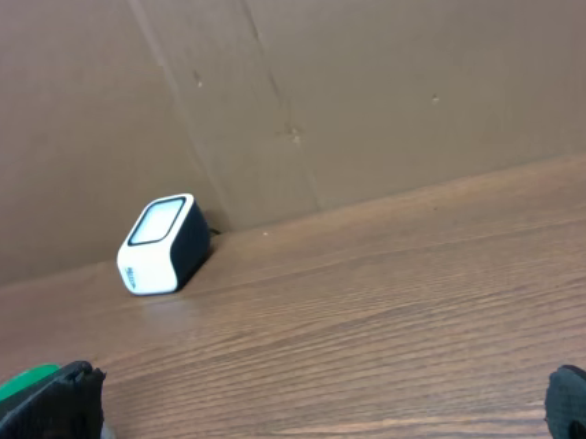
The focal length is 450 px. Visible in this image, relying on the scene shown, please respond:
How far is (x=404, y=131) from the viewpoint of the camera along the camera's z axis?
586mm

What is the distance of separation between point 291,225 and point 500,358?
39.2 cm

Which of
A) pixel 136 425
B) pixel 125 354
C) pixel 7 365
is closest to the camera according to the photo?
pixel 136 425

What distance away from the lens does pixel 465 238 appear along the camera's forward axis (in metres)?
0.463

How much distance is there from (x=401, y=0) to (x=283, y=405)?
458 mm

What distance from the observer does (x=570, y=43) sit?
49.3 cm

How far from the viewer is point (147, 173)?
0.711 metres

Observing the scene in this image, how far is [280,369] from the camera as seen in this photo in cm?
38.6

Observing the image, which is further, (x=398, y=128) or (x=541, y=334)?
(x=398, y=128)

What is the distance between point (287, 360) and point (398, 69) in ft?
1.239

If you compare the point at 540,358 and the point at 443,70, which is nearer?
the point at 540,358

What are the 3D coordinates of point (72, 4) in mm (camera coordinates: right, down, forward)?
(-286, -281, 610)

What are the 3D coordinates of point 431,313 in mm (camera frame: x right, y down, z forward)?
(122, 82, 379)

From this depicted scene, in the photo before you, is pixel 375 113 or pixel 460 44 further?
pixel 375 113

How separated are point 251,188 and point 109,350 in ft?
0.954

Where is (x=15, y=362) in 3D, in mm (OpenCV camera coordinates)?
(-339, 177, 577)

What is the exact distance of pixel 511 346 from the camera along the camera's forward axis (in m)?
0.315

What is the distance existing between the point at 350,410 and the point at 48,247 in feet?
2.340

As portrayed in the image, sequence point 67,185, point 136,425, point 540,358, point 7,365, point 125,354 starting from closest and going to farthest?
point 540,358 < point 136,425 < point 125,354 < point 7,365 < point 67,185

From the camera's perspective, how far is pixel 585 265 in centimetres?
36.0

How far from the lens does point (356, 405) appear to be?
322 mm

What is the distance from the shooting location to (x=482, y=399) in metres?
0.285

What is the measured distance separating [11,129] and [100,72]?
0.658ft
